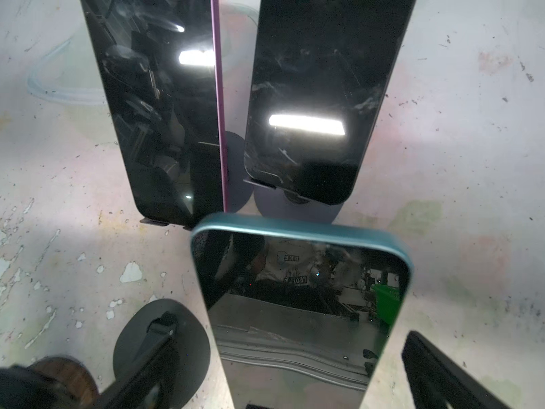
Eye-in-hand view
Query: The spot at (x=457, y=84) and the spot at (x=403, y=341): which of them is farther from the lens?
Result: the spot at (x=457, y=84)
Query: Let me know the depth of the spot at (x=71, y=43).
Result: approx. 293 mm
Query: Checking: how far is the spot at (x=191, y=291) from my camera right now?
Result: approx. 211 mm
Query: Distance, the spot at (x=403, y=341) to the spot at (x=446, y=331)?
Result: approx. 35 mm
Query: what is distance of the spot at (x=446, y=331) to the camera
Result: approx. 173 mm
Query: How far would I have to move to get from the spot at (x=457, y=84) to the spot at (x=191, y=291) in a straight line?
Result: approx. 310 mm
